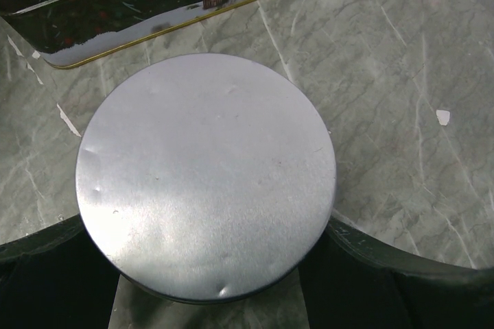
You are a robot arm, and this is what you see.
the silver lid @ x=206, y=171 how wide
Answer in centimeters. Tell me briefly.
8.0cm wide.
